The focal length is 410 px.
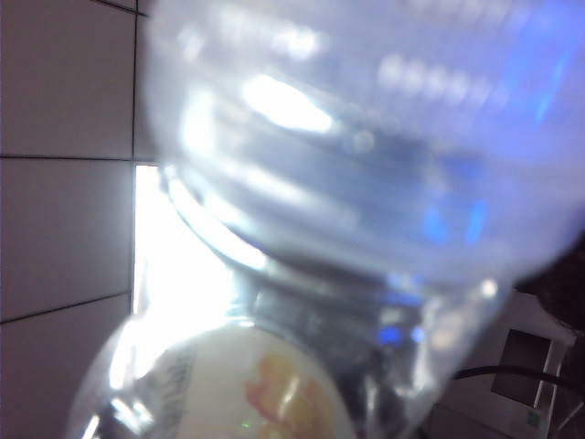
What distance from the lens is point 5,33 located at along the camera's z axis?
63.4 cm

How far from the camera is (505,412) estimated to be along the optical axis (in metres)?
3.085

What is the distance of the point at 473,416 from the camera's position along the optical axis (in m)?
3.273
